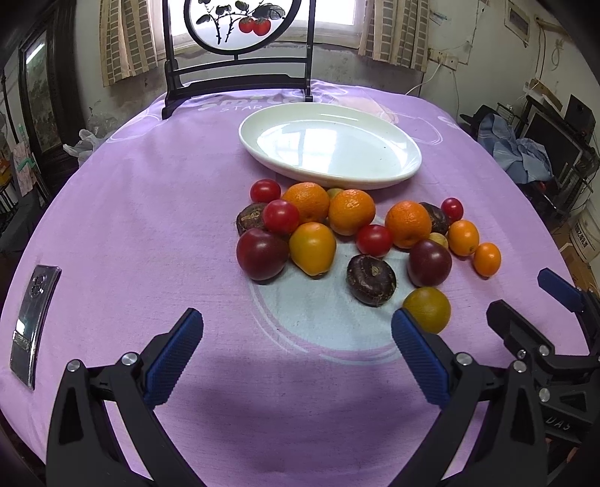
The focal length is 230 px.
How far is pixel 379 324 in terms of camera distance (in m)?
0.161

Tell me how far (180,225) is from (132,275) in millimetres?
73

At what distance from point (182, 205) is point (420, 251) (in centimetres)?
24.3

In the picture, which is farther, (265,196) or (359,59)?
(359,59)

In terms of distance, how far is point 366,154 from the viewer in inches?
12.08

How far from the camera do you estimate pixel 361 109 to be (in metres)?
0.431

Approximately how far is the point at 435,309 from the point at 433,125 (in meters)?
0.493

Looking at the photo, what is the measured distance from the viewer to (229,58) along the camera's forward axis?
32.28 inches

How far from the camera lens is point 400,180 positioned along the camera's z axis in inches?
8.83

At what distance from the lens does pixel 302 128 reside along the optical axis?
0.345m

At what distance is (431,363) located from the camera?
67 mm

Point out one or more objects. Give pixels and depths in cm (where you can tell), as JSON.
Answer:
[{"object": "purple tablecloth", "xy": [150, 210], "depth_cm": 22.7}, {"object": "yellow tomato", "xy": [312, 248], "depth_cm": 17.2}, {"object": "phone", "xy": [34, 322]}]

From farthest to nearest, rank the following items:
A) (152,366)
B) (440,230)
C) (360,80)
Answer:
1. (360,80)
2. (440,230)
3. (152,366)

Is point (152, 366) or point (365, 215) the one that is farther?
point (365, 215)

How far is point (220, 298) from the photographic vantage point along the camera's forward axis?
0.560 ft

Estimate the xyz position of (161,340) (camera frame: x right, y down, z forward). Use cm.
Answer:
(-5.5, 3.9, 7.7)

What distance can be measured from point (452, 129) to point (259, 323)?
617mm

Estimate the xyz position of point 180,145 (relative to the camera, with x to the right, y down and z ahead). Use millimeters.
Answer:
(-190, -166, 317)
